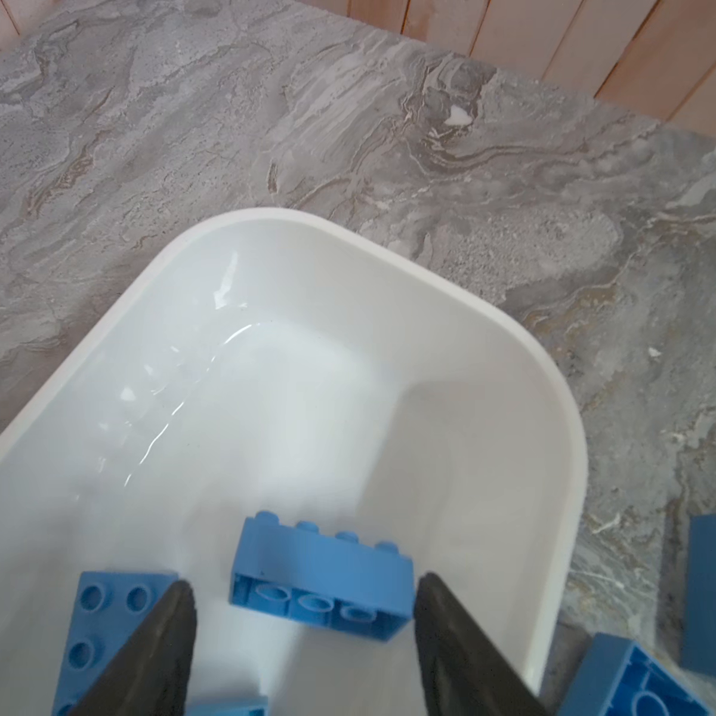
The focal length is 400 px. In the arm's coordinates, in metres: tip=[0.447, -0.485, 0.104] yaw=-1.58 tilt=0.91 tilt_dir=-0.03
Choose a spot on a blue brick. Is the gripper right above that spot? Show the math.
Blue brick: pixel (333, 583)
Where the gripper would land: (296, 594)
Gap right in the picture ≈ 0.013 m
Gap up in the picture ≈ 0.002 m
Picture right, in the arm's axes = (cos(yaw), sin(yaw)) = (cos(-1.58), sin(-1.58)) = (-0.009, -1.000)
Picture up, in the arm's axes = (-sin(yaw), cos(yaw)) = (1.000, -0.009)
Move = gap right × picture right + gap up × picture up = 0.013 × (-0.009, -1.000) + 0.002 × (1.000, -0.009) = (0.002, -0.013) m
New position = tip + move = (0.447, -0.485) + (0.002, -0.013) = (0.449, -0.498) m
Distance to move = √(0.002² + (-0.013)²) = 0.013 m
Lined up (within 0.02 m)? 0.013 < 0.02, so yes
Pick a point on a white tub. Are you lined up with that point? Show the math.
White tub: pixel (293, 379)
Where the gripper would land: (296, 594)
Gap right in the picture ≈ -0.001 m
Gap up in the picture ≈ 0.088 m
Picture right, in the arm's axes = (cos(yaw), sin(yaw)) = (cos(-1.58), sin(-1.58)) = (-0.009, -1.000)
Picture up, in the arm's axes = (-sin(yaw), cos(yaw)) = (1.000, -0.009)
Move = gap right × picture right + gap up × picture up = -0.001 × (-0.009, -1.000) + 0.088 × (1.000, -0.009) = (0.088, 0.000) m
New position = tip + move = (0.447, -0.485) + (0.088, 0.000) = (0.535, -0.485) m
Distance to move = √(0.088² + 0.000²) = 0.088 m
Lined up (within 0.02 m)? 0.088 ≥ 0.02, so no
